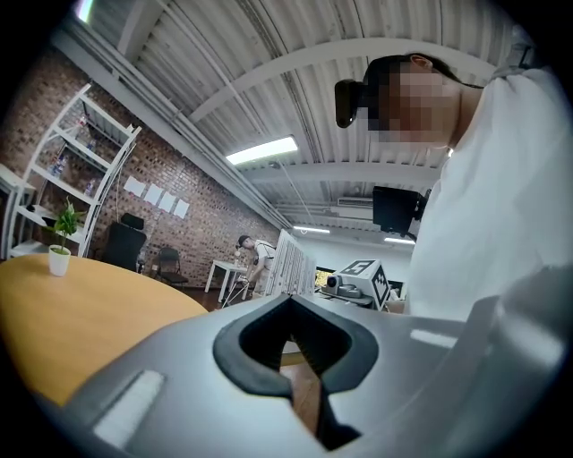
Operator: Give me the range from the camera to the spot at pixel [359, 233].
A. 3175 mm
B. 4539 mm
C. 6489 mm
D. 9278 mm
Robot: B.
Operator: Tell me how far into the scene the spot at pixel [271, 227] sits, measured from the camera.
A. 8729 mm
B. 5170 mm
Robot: B.
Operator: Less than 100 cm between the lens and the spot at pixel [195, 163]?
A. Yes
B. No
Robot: B.
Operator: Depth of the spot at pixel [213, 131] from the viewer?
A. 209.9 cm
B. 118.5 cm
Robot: A.
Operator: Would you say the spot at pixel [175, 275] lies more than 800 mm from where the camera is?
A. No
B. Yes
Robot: B.
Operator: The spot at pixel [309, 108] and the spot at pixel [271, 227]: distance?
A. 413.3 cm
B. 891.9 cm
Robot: A.
